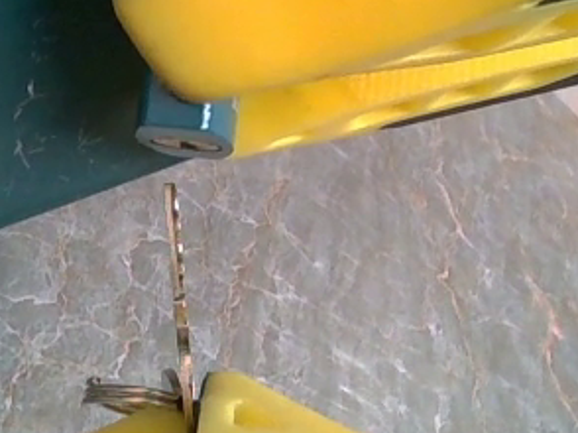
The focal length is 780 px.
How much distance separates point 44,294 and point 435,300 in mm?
184

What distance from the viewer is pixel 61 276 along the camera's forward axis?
204 mm

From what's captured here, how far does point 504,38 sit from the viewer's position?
3.12 inches

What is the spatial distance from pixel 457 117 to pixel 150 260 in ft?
0.97

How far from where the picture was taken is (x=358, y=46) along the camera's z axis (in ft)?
0.23

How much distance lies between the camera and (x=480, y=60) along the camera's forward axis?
97 mm

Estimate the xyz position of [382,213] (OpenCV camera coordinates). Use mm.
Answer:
(39, -2, 347)

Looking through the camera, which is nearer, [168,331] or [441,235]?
[168,331]

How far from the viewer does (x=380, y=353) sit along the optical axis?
0.29m

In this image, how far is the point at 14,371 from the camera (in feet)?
0.59

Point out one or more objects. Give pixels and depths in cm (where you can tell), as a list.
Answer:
- thin metal key (177, 276)
- padlock (183, 123): 7.9 cm

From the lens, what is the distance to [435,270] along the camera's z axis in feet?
1.15

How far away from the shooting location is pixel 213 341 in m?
0.23

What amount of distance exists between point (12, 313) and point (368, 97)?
0.12 metres

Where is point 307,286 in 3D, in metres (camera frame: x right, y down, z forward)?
(0.006, 0.024, 0.279)

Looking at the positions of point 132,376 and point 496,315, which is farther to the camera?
point 496,315

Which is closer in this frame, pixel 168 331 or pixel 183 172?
pixel 168 331

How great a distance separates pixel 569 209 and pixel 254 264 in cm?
31.4
